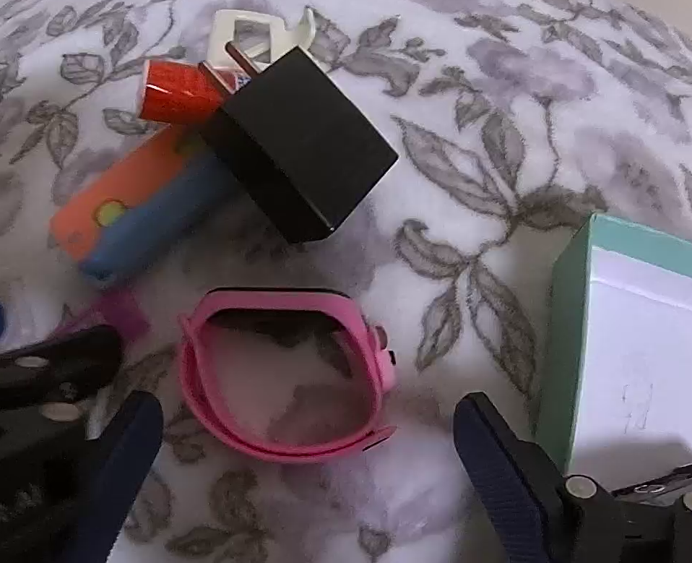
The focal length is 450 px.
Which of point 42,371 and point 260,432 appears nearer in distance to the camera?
point 42,371

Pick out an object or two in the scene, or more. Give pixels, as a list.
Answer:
- pink watch band (298,380)

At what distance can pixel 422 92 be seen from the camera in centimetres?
18.2

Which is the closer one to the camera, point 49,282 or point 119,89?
point 49,282

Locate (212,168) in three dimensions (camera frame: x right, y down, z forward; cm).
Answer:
(-4.5, -3.9, 14.4)

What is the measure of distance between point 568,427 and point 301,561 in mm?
80

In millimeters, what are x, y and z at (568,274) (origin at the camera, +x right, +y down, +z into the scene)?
(69, -2, 126)

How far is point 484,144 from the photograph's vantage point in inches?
6.68

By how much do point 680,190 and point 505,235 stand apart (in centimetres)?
10.6

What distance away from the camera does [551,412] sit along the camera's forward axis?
111mm

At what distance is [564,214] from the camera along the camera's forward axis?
0.16 metres

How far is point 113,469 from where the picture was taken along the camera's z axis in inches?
2.79

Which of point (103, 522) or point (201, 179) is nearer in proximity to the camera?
point (103, 522)

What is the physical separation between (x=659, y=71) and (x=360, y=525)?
0.29 meters

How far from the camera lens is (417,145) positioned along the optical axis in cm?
16.9

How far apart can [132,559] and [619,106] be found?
281 millimetres

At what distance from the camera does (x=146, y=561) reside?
0.10 m

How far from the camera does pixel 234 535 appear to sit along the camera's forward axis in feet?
0.36
